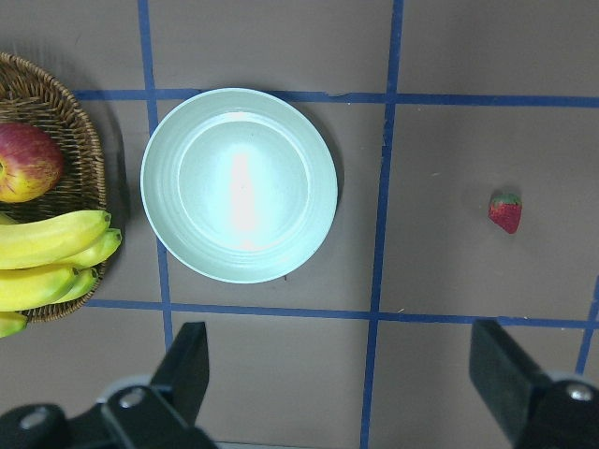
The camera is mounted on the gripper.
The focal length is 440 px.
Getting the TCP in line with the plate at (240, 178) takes 3.4 inches to the left and 0.9 inches up.
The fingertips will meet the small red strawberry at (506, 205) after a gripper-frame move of 6.9 inches to the right, 0.0 inches up and 10.9 inches forward.
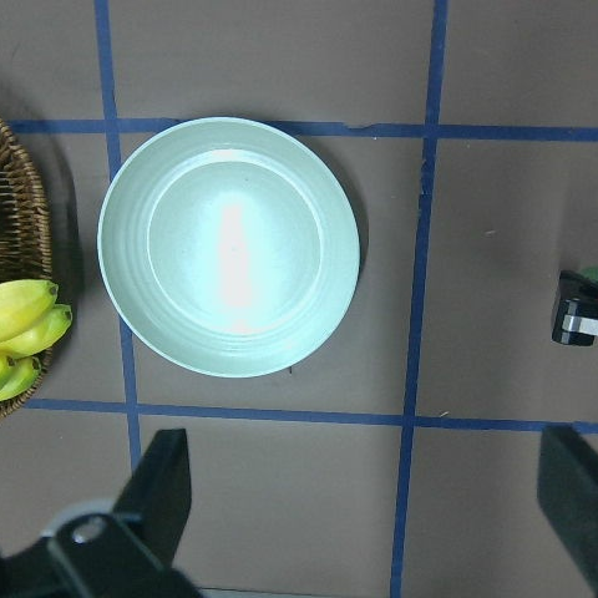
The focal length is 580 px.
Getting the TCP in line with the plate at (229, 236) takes 3.5 inches to the left and 1.0 inches up.
